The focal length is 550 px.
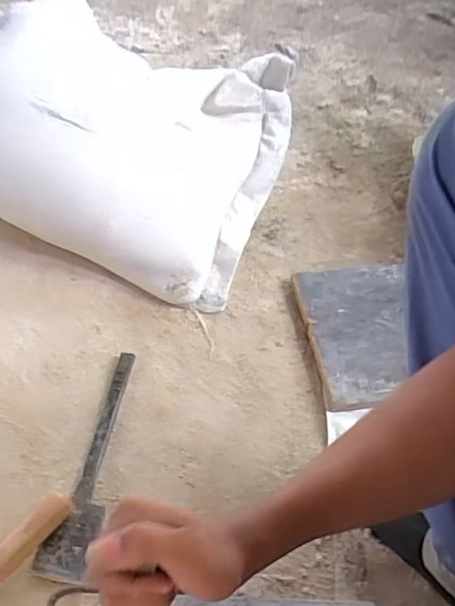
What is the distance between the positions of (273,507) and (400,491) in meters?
0.090

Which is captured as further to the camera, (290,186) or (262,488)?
(290,186)

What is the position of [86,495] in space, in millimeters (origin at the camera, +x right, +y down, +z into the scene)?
(-170, 234, 621)

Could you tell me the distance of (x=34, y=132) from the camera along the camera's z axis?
0.893 meters

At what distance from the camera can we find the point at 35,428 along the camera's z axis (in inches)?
27.14

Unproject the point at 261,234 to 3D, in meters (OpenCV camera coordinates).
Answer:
(0.054, -0.105, 0.972)

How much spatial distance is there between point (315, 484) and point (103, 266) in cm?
61.7

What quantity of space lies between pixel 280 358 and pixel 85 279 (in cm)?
33.3

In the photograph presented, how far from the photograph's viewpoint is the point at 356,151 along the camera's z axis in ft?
3.900

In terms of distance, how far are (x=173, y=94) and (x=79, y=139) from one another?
0.616 feet

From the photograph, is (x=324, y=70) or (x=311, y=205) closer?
(x=311, y=205)

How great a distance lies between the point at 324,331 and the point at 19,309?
1.493 ft

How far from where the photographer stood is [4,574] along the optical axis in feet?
1.722

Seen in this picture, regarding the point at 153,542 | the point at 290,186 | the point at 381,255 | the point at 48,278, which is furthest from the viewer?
the point at 290,186

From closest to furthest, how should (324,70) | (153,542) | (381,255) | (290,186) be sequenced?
(153,542)
(381,255)
(290,186)
(324,70)

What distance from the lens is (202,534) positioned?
0.306 metres

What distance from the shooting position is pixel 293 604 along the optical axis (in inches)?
17.39

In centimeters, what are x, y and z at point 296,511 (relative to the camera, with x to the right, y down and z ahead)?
(4.6, 13.8, 34.8)

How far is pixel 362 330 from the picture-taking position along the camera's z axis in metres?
0.824

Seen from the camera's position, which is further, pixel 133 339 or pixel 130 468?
pixel 133 339

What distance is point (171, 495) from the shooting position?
2.080ft

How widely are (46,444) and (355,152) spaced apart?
84.0cm

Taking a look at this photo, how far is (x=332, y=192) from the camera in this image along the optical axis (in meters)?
1.086
